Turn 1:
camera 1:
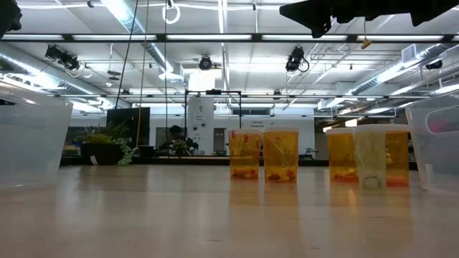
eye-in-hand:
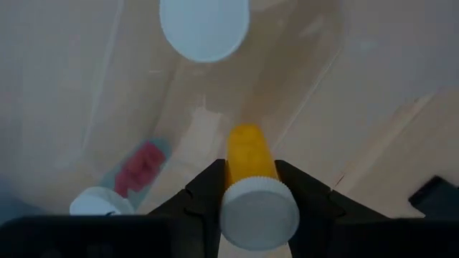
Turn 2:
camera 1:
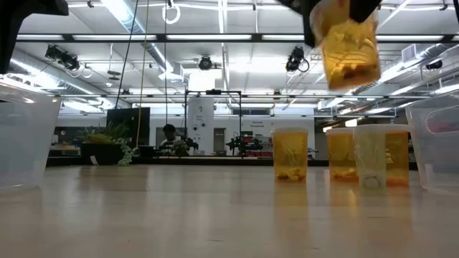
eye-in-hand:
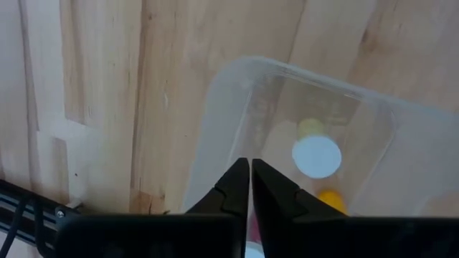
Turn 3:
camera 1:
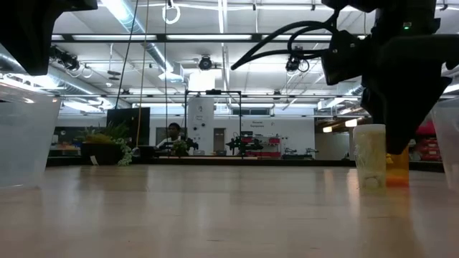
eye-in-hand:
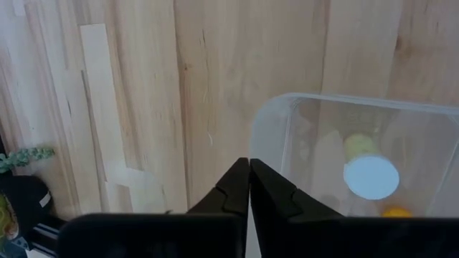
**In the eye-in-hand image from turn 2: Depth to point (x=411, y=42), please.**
Approximately 166 millimeters.

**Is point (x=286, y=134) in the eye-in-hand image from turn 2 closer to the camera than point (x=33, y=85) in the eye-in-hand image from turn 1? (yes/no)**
No.

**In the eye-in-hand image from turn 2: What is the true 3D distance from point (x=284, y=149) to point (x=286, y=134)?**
Approximately 15 millimeters.

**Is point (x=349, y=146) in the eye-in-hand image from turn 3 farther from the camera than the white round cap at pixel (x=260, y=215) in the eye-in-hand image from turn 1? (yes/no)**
Yes.

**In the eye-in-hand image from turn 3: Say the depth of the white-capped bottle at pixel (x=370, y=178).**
Approximately 135 millimeters.

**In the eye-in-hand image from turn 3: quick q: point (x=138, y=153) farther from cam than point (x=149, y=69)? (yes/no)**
Yes.

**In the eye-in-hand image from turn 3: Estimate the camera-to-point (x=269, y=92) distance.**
Approximately 210 millimeters.

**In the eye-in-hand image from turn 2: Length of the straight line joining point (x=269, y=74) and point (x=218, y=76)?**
Approximately 46 millimeters.

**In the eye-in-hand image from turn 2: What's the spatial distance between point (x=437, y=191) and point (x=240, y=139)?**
Approximately 171 millimeters.

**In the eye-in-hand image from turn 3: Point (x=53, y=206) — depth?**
Approximately 397 millimeters.

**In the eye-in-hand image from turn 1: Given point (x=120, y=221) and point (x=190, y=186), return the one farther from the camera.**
Point (x=190, y=186).

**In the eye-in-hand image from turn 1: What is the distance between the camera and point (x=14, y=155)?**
Approximately 179 millimeters.

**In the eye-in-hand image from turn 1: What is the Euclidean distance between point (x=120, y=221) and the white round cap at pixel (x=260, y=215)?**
Approximately 44 millimeters.

